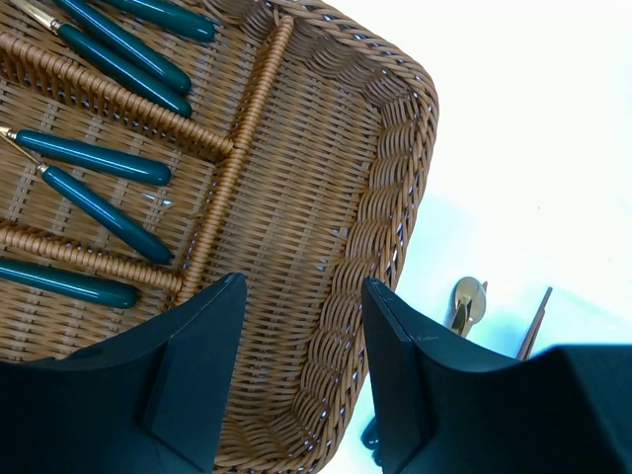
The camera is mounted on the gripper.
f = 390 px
If a pan meant to centre the teal handle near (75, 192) went the right way but far too far, which edge of the view would the teal handle drift toward, right or left?
=> right
If I slice the image with a vertical cut through the gripper, which piece, left or right, would not contain the teal handle?
=> right
